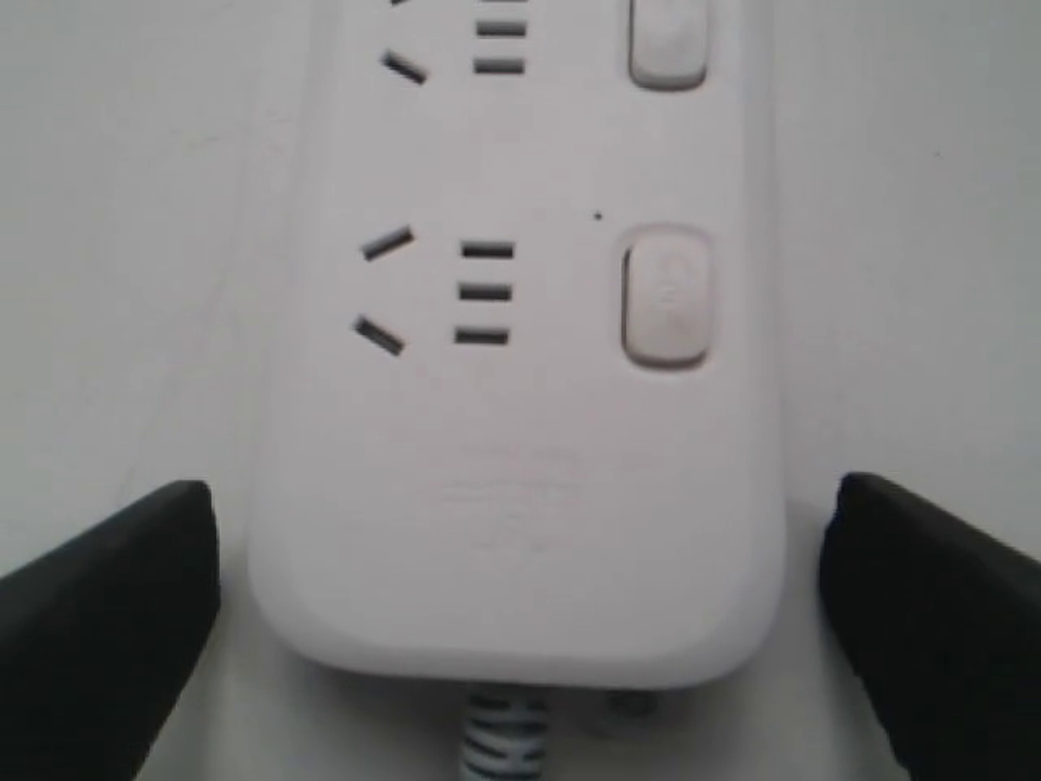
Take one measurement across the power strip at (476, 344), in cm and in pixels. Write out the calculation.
Actual size ≈ 6.4 cm
Endpoints: (300, 344), (762, 344)
Size in the image = 762 - 300 = 462 px
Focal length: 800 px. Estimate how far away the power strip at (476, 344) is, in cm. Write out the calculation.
Distance = focal length · actual size / size in the image = 800 · 6.4 / 462 = 11.1 cm
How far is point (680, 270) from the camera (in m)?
0.111
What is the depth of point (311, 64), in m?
0.127
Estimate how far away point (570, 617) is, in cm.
10.1
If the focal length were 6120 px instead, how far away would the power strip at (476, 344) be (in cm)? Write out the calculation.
Distance = focal length · actual size / size in the image = 6120 · 6.4 / 462 = 84.8 cm
